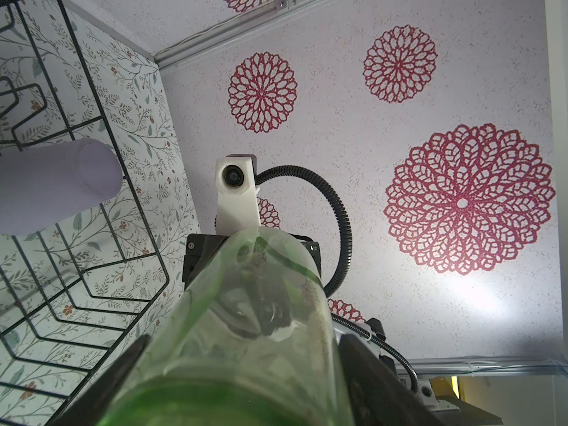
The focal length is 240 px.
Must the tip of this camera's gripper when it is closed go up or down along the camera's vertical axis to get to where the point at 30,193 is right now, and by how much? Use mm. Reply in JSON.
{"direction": "up", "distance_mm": 68}

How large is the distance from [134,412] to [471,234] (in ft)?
2.856

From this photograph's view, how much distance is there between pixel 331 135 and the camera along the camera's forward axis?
2.354 feet

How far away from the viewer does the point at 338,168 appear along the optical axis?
733 mm

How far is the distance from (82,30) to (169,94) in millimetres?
326

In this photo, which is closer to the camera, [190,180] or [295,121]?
[295,121]

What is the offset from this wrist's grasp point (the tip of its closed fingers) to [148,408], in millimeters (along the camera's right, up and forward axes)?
(-20, 3, -36)

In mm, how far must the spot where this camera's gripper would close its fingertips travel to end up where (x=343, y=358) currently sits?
36

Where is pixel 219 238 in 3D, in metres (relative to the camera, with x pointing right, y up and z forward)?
(-0.062, -0.022, 0.216)

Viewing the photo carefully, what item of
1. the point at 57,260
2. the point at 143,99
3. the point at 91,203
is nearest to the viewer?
the point at 91,203

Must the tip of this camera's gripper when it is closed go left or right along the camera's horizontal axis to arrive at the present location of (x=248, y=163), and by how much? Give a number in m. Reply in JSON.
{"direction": "left", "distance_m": 0.020}

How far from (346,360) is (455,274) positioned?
820 mm

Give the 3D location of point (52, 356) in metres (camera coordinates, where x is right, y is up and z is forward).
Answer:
(-0.303, -0.177, 0.271)

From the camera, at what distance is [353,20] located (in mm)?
660

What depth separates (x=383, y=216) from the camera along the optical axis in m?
0.749

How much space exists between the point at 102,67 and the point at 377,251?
0.824 m

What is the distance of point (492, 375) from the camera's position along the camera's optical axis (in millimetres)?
780

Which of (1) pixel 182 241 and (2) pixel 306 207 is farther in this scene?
(2) pixel 306 207

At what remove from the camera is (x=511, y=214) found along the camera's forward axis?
0.721 metres

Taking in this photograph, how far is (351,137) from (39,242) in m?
0.718

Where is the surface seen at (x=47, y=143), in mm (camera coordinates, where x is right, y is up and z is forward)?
(-354, 98, 308)

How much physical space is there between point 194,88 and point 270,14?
0.949ft

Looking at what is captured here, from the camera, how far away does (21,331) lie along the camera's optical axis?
0.242 metres

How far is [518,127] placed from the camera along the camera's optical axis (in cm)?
68.5

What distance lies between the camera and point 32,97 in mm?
294

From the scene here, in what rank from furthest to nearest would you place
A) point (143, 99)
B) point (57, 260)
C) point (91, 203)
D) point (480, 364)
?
point (480, 364)
point (143, 99)
point (57, 260)
point (91, 203)

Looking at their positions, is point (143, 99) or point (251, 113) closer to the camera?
point (143, 99)
